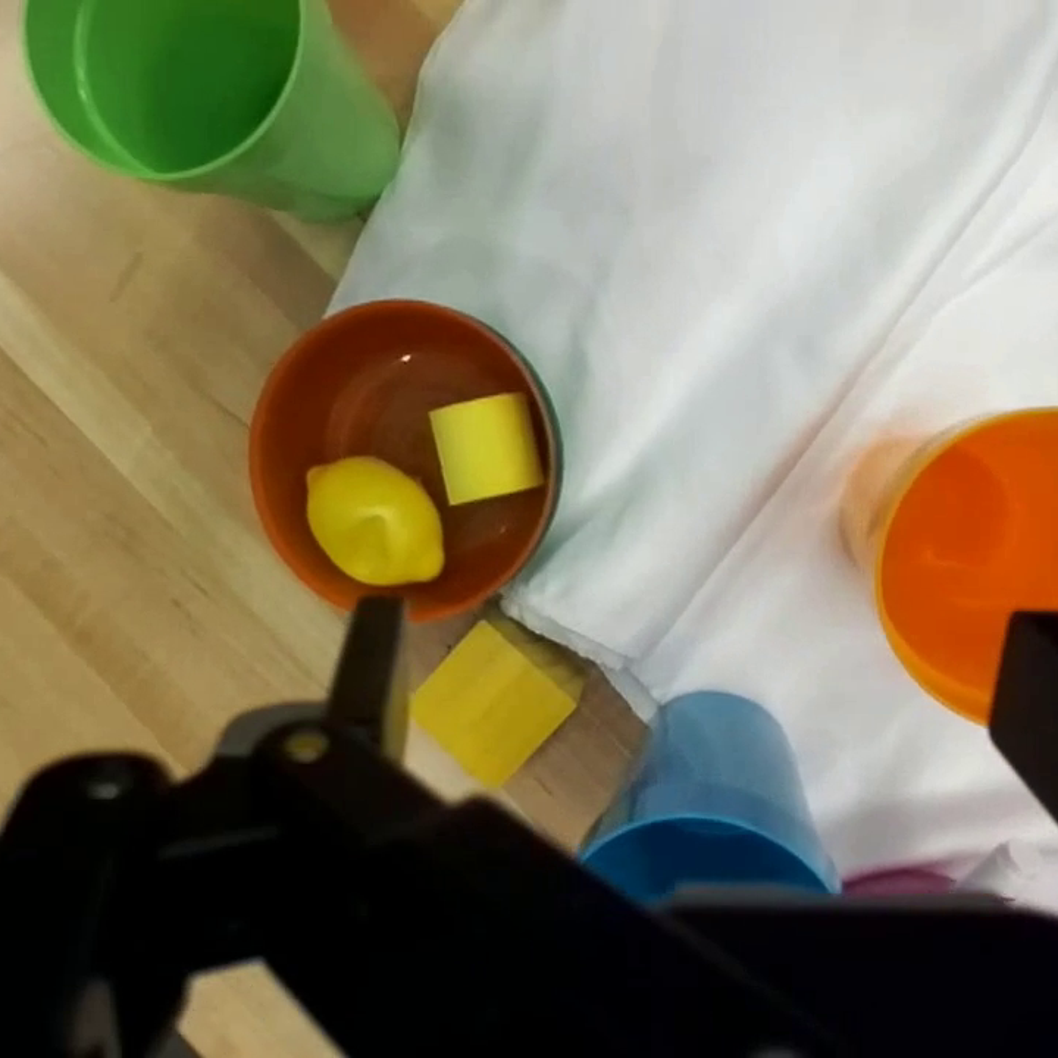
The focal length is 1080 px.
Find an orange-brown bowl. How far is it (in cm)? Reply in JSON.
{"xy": [365, 398], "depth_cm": 44.6}
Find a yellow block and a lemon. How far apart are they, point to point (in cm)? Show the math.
Yellow block: pixel (494, 706), depth: about 41.7 cm
Lemon: pixel (373, 520), depth: about 40.3 cm
Difference in the image plane: about 8.5 cm
Depth difference = 41.7 - 40.3 = 1.4 cm
Distance = sqrt(difference in the image plane^2 + depth difference^2) = sqrt(8.5^2 + 1.4^2) = 8.6 cm
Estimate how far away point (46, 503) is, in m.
0.493
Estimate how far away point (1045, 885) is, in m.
0.433
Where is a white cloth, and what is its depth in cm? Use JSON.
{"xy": [688, 278], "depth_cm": 42.5}
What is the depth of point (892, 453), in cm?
41.8
